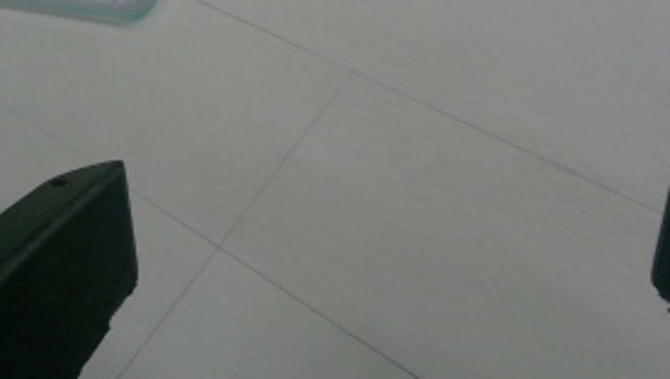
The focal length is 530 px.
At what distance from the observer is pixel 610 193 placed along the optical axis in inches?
7.60

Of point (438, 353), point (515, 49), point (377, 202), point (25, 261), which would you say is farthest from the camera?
point (515, 49)

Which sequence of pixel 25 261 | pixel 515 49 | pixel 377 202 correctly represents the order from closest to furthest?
pixel 25 261 → pixel 377 202 → pixel 515 49

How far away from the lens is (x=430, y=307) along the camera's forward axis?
0.602 feet

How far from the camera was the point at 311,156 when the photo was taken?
21.2 cm

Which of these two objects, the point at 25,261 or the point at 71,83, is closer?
the point at 25,261

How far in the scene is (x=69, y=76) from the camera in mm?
242

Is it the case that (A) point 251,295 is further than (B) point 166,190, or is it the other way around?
(B) point 166,190

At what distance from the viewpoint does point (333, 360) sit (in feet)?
0.589

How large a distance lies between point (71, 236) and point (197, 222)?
5.22 inches

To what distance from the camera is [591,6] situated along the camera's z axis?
23.0 cm

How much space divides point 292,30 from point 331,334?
0.449ft

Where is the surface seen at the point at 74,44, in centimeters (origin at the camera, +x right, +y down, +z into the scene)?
(-12.5, -6.9, 25.0)

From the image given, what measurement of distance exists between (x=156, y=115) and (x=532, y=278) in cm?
16.5

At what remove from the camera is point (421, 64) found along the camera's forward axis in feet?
0.741

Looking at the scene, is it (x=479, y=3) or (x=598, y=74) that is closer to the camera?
(x=598, y=74)

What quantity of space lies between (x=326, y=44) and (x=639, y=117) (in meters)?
0.134

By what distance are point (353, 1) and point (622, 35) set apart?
12.1 centimetres

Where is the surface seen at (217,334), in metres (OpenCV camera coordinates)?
(-0.041, 0.050, 0.187)

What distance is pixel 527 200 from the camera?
0.195 m

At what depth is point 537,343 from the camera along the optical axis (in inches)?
6.88

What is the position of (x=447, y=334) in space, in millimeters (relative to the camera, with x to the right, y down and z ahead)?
(38, 48, 179)

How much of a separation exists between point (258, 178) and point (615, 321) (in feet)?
0.448
